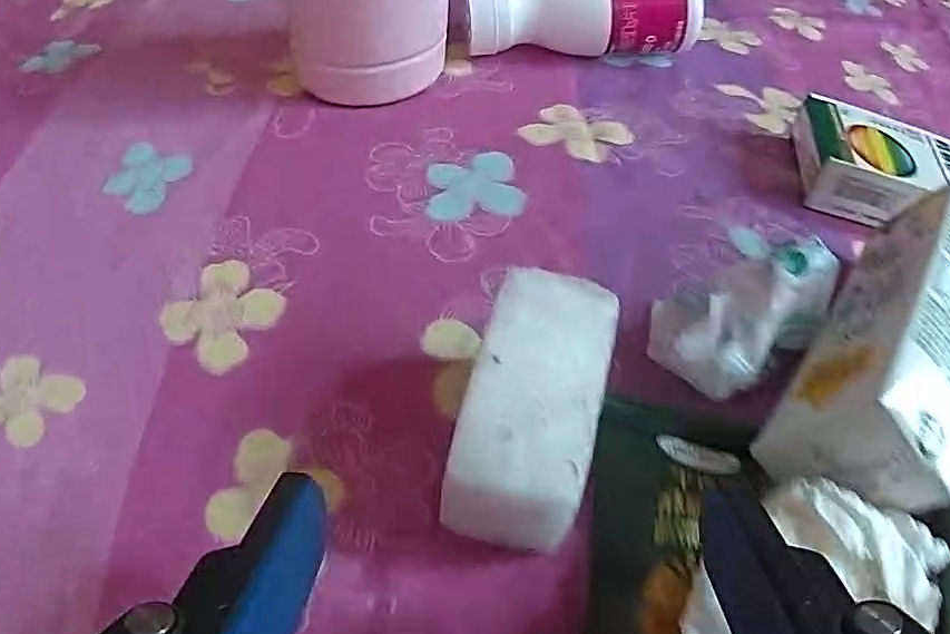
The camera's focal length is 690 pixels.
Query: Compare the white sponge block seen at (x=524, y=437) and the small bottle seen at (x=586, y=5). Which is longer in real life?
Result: The small bottle.
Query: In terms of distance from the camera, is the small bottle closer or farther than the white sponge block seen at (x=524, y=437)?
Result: Farther.
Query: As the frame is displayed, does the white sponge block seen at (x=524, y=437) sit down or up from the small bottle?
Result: Down.
